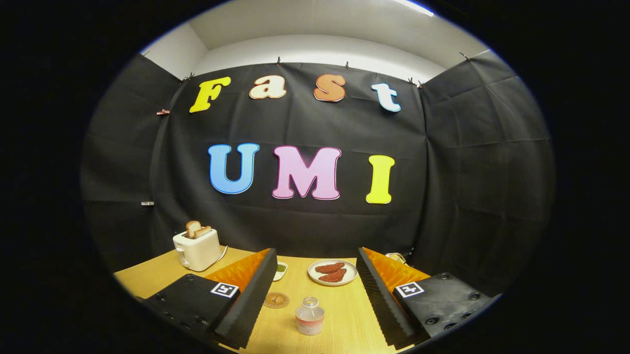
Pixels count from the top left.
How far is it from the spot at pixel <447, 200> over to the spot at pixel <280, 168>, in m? It comes to 0.897 m.
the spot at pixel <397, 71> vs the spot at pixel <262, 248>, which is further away The spot at pixel <397, 71>.
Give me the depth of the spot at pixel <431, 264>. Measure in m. Around 0.602 m.
